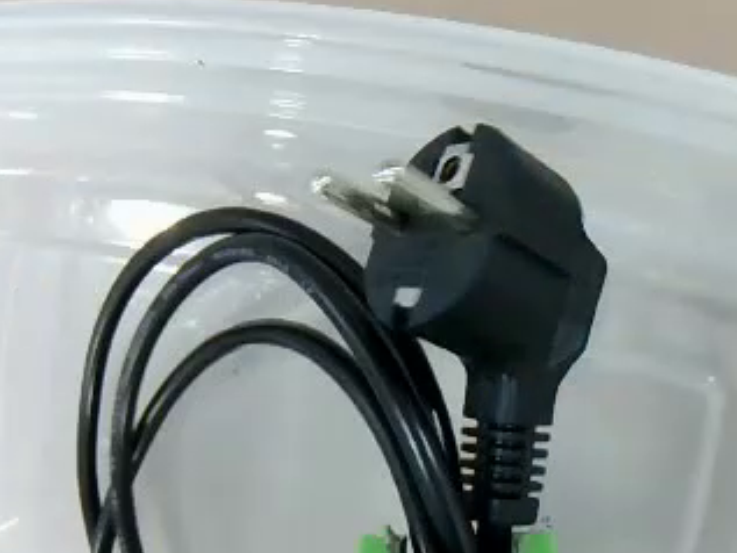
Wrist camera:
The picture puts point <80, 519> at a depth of 26.5 centimetres.
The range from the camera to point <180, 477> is 25.4 centimetres.
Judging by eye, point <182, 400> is 25.4 centimetres from the camera.
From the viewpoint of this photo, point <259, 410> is 24.7 centimetres away.
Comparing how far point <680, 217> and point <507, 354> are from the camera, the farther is point <680, 217>.
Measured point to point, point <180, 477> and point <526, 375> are 15.9 centimetres apart.
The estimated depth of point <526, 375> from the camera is 12.8 centimetres.
